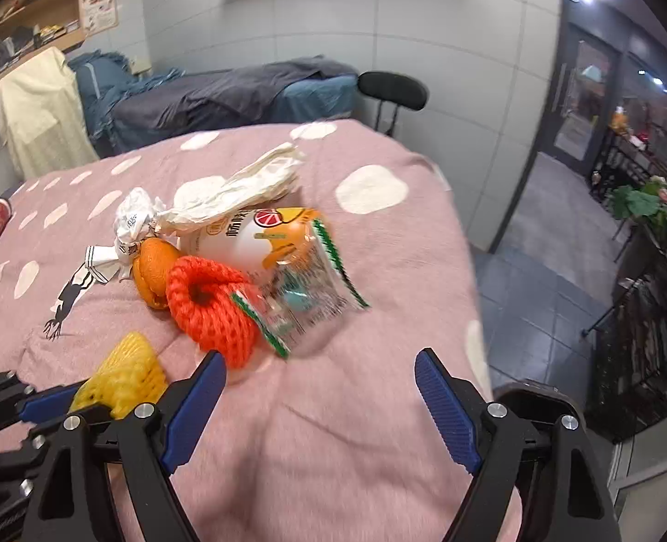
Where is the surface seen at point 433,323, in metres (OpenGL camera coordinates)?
(0.067, -0.034, -0.177)

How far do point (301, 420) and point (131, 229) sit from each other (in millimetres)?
213

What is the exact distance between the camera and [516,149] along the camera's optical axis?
0.90 metres

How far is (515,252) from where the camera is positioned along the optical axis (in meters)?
1.31

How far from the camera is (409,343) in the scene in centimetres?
16.8

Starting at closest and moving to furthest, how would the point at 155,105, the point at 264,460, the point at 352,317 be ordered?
the point at 264,460
the point at 352,317
the point at 155,105

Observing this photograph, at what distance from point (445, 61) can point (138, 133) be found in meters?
1.50

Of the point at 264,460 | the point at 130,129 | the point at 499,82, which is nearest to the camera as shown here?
the point at 264,460

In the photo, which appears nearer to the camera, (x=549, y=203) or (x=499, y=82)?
(x=499, y=82)

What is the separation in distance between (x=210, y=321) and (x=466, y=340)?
16.6 centimetres

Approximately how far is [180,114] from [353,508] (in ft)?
3.61

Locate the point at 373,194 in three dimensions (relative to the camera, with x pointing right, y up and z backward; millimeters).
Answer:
(38, 73, -263)

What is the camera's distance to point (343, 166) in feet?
0.98

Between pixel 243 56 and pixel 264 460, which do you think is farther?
pixel 243 56

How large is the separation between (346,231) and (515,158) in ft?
3.59

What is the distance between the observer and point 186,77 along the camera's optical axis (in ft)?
4.93

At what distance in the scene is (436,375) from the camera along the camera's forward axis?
0.304 ft

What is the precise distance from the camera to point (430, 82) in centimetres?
93.8

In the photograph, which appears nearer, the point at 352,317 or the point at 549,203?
the point at 352,317

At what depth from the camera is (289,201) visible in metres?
0.28

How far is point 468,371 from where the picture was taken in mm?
155

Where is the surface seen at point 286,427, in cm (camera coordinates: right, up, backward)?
(-2.4, -8.3, -13.3)

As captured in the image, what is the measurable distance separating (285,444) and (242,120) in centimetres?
86.3
